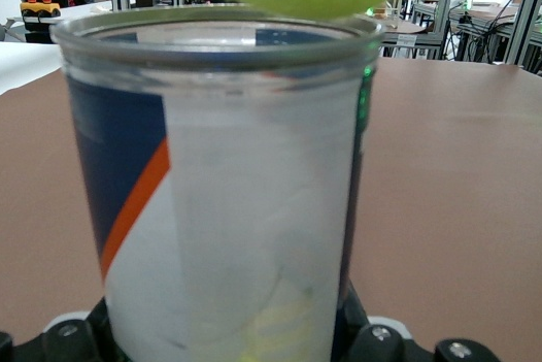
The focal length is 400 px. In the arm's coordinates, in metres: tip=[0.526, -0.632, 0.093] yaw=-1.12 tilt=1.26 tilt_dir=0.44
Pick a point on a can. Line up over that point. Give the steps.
Can: pixel (222, 208)
Where the gripper would land: (235, 303)
Offset right in the picture ~ 0.000 m
Offset up in the picture ~ -0.057 m (measured parallel to the ground, though from here the point appears above the landing spot)
Picture right, in the arm's axes = (cos(yaw), sin(yaw)) = (cos(-1.12), sin(-1.12)) = (0.436, -0.900)
Picture up, in the arm's axes = (-sin(yaw), cos(yaw)) = (0.900, 0.436)
Move = offset right * picture right + offset up * picture up = 0.000 * (0.436, -0.900) + (-0.057) * (0.900, 0.436) = (-0.051, -0.025) m
Goal = tip + move = (0.526, -0.632) + (-0.051, -0.025) = (0.475, -0.657) m
Length of the move = sqrt((-0.051)**2 + (-0.025)**2) = 0.057 m
Lined up before moving (within 0.02 m)? 0.057 >= 0.02, so no
